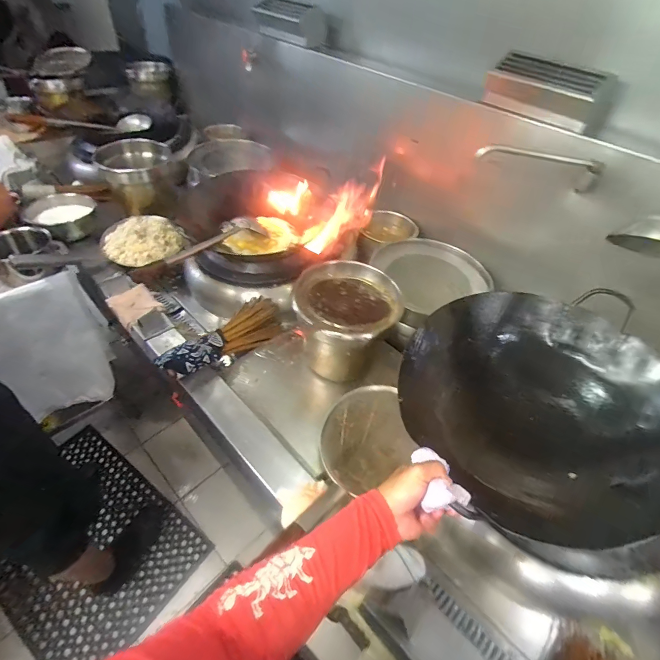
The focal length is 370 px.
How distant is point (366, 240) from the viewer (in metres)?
1.237

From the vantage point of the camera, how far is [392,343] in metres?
0.837

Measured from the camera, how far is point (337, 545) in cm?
41.9

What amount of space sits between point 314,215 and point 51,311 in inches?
32.91

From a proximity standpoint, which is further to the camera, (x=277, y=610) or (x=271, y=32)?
(x=271, y=32)

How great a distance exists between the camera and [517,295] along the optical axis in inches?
28.14

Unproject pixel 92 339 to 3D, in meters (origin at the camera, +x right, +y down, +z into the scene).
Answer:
(-0.793, 0.032, 1.239)

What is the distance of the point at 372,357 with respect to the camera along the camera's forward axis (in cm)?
89.7

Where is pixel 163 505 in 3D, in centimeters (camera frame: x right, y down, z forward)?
(-63.5, 66.9, 141.4)

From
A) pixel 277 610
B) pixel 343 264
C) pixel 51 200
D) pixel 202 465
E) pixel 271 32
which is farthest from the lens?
pixel 202 465

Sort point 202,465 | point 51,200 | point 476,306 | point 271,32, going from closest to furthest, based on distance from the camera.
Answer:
point 476,306 → point 51,200 → point 271,32 → point 202,465

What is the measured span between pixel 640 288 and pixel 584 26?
2.119 feet

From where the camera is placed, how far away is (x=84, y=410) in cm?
140.0

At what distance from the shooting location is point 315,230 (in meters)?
1.112

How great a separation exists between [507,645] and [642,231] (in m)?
0.686

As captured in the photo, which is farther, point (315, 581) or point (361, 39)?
point (361, 39)

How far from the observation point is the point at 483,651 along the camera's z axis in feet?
1.983

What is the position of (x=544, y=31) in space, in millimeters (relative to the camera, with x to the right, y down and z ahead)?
(548, -762, 949)

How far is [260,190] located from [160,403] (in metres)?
0.952

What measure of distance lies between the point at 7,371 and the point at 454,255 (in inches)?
50.56

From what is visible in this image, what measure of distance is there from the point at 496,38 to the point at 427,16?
739 mm

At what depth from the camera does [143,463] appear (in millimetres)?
1580

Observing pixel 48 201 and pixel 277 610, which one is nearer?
pixel 277 610
